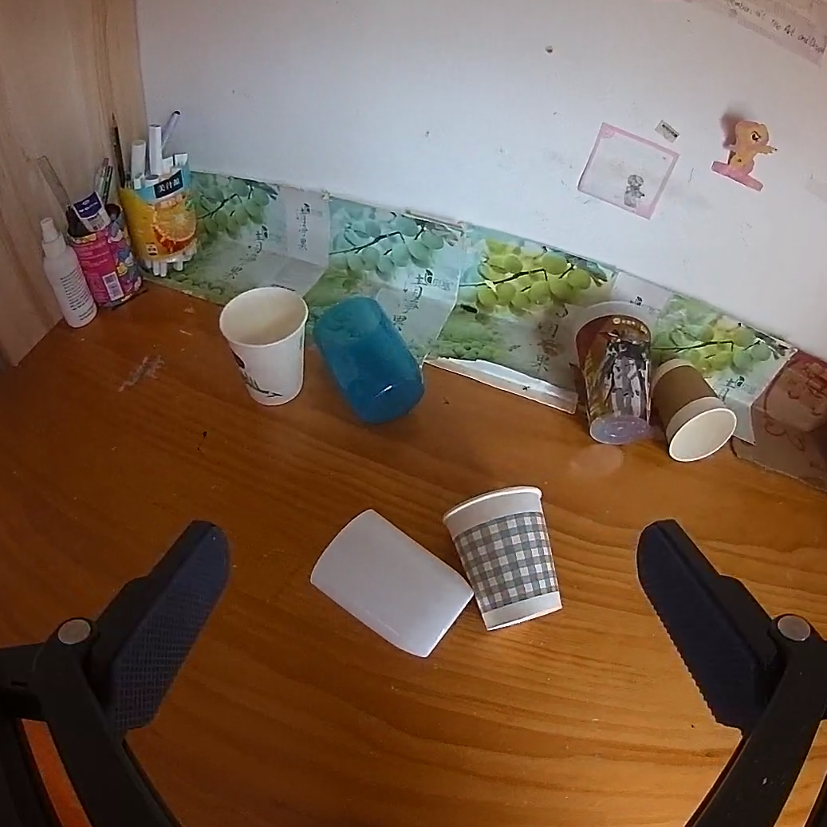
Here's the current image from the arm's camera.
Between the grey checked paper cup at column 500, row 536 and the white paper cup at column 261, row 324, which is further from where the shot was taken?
Probably the white paper cup.
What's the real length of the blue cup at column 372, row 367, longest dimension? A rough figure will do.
Approximately 11cm.
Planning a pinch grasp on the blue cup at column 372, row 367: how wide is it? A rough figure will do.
I'd say 7cm.
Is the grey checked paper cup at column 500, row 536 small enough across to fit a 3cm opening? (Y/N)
N.
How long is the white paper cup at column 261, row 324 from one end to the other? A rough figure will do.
close to 10cm
